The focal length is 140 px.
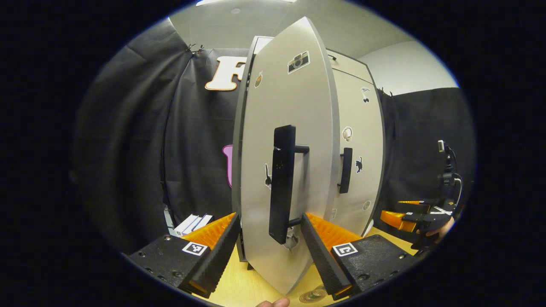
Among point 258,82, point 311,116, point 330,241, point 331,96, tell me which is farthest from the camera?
point 258,82

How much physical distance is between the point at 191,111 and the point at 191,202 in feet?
1.82

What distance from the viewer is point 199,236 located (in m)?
0.08

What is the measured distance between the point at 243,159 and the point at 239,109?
148mm

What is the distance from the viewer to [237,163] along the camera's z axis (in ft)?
1.08

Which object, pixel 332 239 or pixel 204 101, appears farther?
pixel 204 101

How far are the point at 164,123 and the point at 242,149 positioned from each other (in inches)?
19.39

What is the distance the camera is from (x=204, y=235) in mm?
86

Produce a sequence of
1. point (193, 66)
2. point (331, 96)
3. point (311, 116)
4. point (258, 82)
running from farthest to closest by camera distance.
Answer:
point (193, 66) → point (258, 82) → point (311, 116) → point (331, 96)

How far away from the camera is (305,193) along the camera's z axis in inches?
6.02

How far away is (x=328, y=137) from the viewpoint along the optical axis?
0.13 meters

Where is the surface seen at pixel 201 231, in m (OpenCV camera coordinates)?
(-0.061, 0.075, 0.090)

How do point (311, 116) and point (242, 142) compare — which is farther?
point (242, 142)

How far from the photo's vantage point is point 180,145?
0.56 meters

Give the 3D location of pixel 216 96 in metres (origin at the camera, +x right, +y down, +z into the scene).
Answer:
(-0.295, -0.356, 0.610)

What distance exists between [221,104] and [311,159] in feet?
2.10

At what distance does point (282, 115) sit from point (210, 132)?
0.54m

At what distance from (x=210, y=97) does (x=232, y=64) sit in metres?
0.27

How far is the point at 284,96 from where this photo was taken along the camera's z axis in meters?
0.19

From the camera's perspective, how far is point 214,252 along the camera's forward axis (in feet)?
0.21

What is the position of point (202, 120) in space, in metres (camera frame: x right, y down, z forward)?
(-0.352, -0.202, 0.607)

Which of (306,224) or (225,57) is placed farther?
(225,57)

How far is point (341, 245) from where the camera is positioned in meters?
0.07
